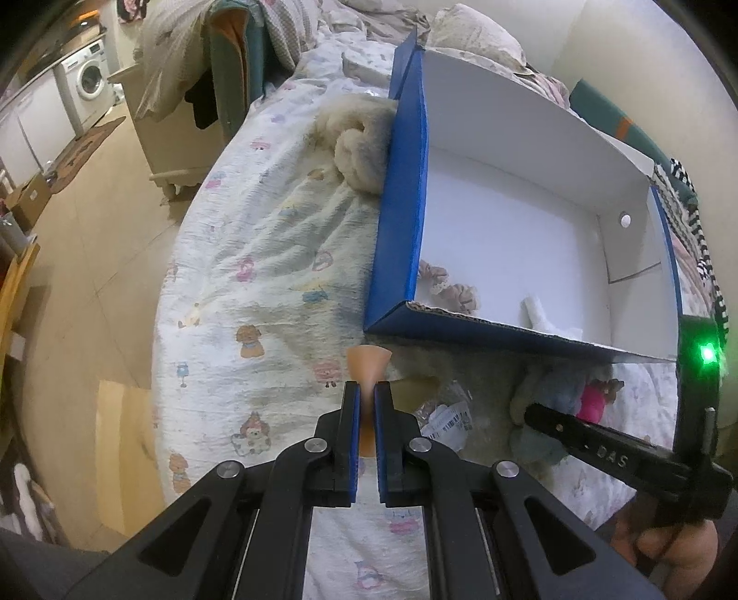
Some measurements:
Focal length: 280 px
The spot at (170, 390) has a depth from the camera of 16 centimeters.
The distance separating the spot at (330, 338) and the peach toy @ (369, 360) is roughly 9 centimeters.
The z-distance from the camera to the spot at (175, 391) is 16 centimeters.
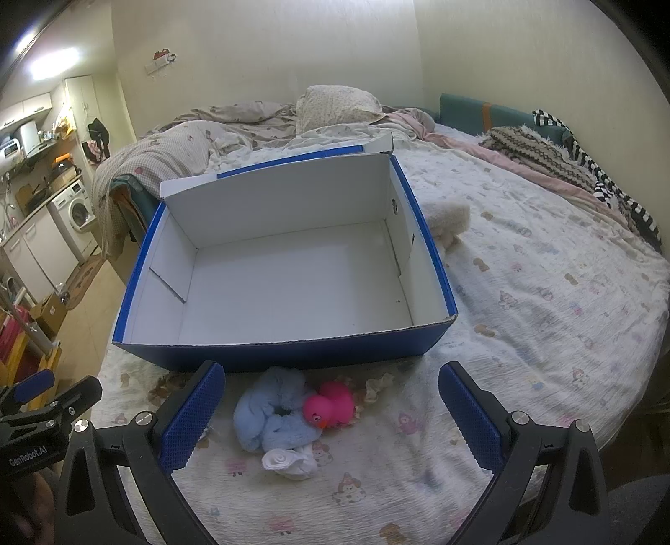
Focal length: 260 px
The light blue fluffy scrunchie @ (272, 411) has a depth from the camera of 22 centimeters.
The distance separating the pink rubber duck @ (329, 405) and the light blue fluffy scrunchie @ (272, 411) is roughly 5 centimeters.
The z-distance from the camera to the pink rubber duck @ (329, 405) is 21 centimeters.
